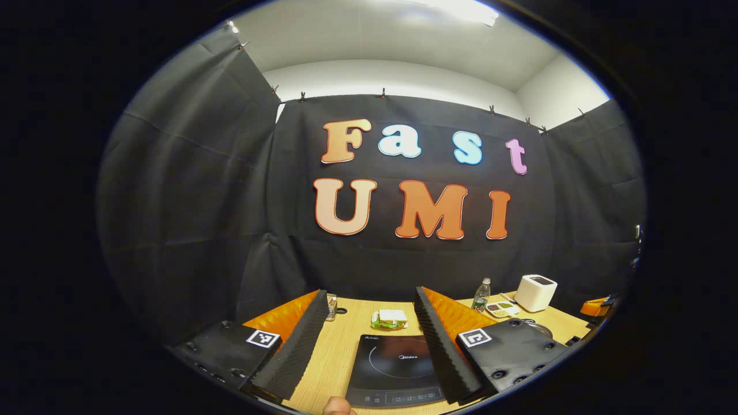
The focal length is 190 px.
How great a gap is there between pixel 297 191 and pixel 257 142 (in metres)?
0.382

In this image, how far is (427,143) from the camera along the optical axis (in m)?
0.923

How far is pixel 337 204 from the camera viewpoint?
92.3 centimetres

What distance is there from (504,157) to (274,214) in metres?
1.414

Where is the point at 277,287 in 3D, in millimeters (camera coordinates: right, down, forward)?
(-513, 486, 859)

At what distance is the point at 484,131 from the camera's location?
0.904 m

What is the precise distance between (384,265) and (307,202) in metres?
0.544

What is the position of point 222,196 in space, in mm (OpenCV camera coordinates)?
(-595, -64, 574)

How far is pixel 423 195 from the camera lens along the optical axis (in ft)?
2.924

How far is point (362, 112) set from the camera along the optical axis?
3.135 feet

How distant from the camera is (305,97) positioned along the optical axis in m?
0.958

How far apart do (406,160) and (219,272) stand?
1.070 metres

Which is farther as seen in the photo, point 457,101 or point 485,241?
point 457,101

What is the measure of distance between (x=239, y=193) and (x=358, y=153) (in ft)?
2.109

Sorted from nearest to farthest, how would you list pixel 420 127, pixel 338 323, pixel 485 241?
pixel 338 323 < pixel 485 241 < pixel 420 127

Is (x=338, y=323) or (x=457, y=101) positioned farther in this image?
(x=457, y=101)

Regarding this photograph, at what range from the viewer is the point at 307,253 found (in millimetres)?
916

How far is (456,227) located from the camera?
0.866 meters

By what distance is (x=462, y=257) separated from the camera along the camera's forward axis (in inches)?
33.52

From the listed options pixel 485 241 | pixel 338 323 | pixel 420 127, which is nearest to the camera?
pixel 338 323

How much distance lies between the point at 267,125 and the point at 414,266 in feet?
3.860

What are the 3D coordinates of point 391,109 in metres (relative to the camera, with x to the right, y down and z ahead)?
(0.139, -0.695, 0.959)

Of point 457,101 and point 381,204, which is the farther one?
point 457,101
